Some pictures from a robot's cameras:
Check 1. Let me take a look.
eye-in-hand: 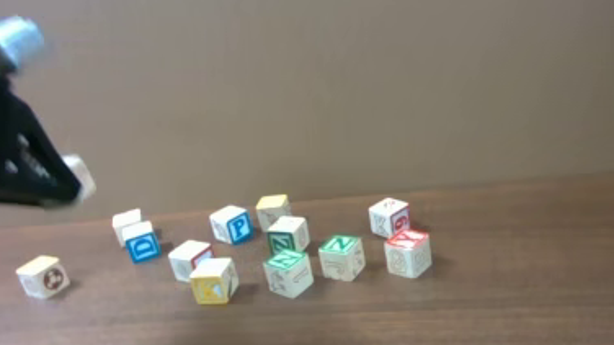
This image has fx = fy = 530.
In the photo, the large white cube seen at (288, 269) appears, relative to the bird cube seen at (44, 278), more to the right.
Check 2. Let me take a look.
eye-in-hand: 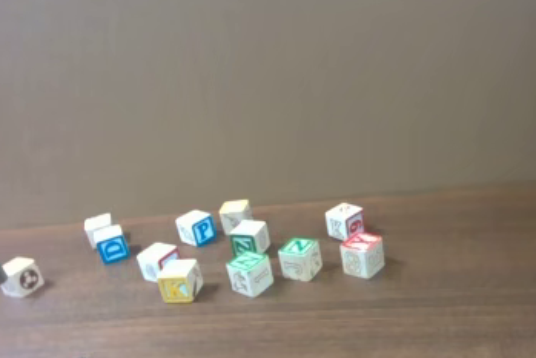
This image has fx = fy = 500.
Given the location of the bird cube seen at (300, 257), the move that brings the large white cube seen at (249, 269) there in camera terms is 4.6 cm right, 1.0 cm up and 1.0 cm forward.
